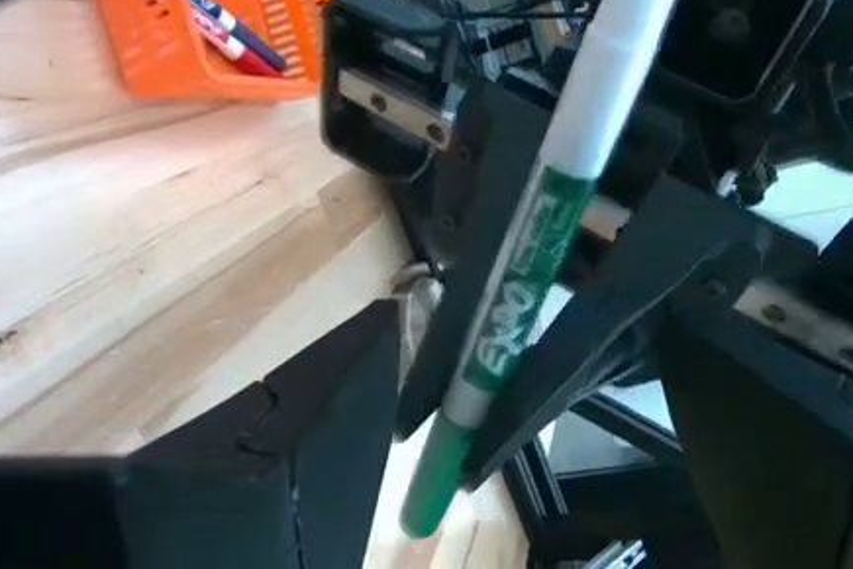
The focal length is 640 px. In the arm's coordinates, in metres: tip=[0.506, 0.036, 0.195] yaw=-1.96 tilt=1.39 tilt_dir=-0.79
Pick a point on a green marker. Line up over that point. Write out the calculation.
Green marker: at (614, 59)
Going straight down, the gripper lands at: (513, 338)
Offset right in the picture: about -0.035 m (measured in the arm's xy plane; from this camera angle, the point appears right of the landing spot)
Offset up in the picture: about 0.016 m
Picture right, in the arm's axes = (cos(yaw), sin(yaw)) = (cos(-1.96), sin(-1.96)) = (-0.379, -0.925)
Picture up, in the arm's axes = (-sin(yaw), cos(yaw)) = (0.925, -0.379)
Move = offset right * picture right + offset up * picture up = -0.035 * (-0.379, -0.925) + 0.016 * (0.925, -0.379) = (0.028, 0.026) m
Goal = tip + move = (0.506, 0.036) + (0.028, 0.026) = (0.534, 0.062) m
Distance to move = sqrt(0.028^2 + 0.026^2) = 0.038 m
Lined up to begin with (within 0.02 m)? 0.038 >= 0.02, so no
